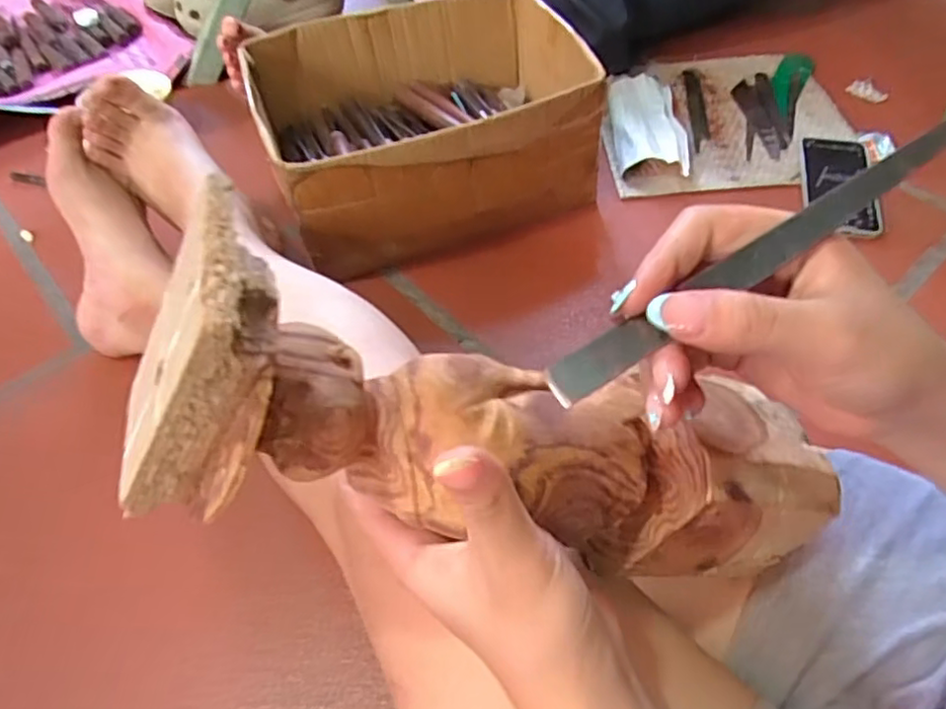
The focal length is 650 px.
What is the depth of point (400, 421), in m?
0.228
